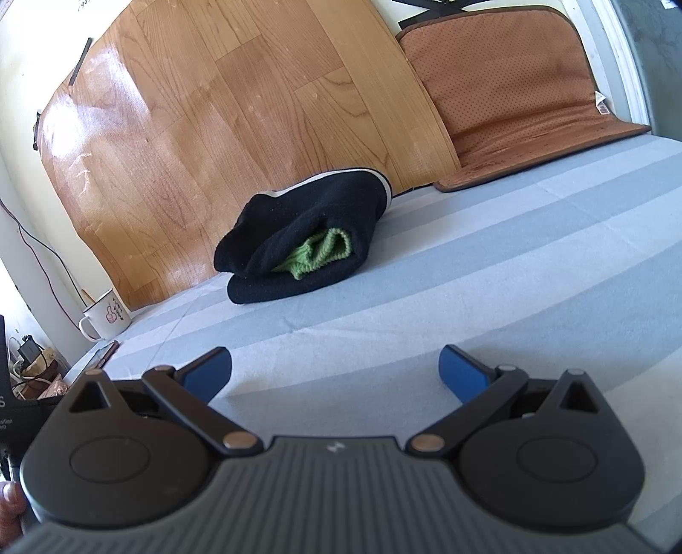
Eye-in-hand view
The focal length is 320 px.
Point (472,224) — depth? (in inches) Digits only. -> 11.0
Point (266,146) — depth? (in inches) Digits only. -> 17.0
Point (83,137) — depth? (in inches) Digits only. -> 16.9
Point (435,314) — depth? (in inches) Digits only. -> 7.9
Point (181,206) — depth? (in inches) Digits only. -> 19.3
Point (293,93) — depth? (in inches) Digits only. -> 15.3
